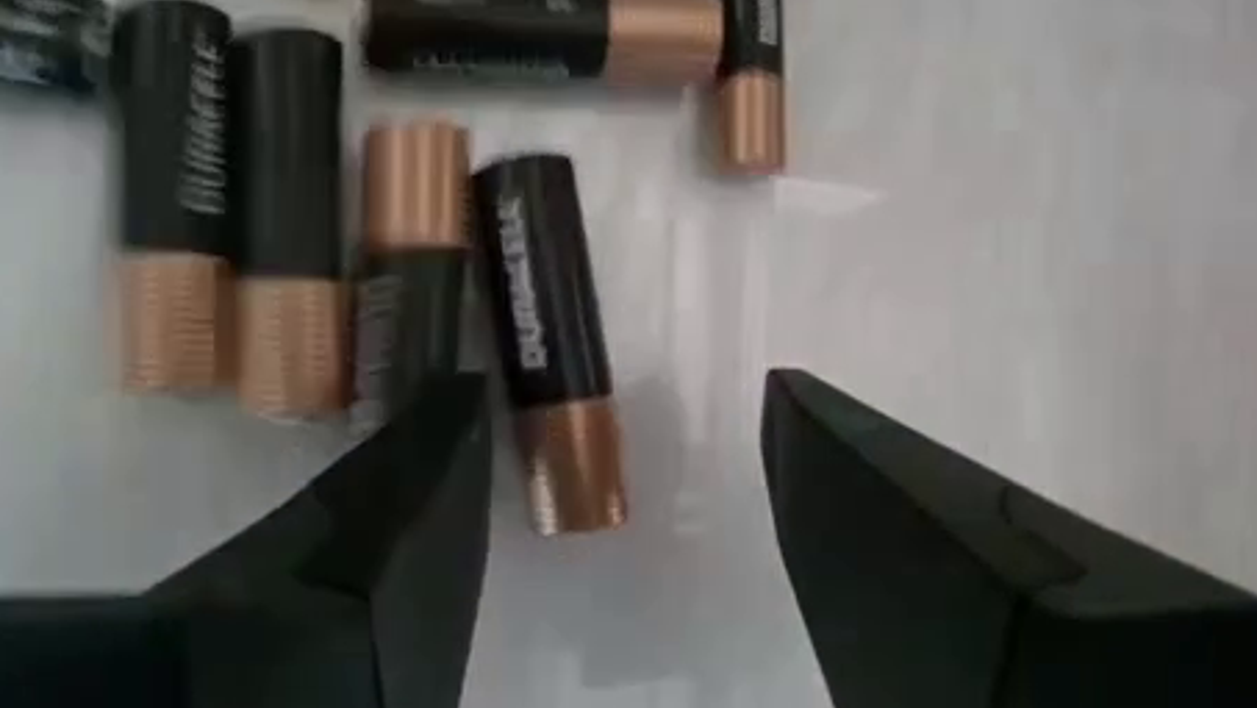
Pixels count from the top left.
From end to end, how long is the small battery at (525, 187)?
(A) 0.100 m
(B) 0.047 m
B

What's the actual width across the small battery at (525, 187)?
0.013 m

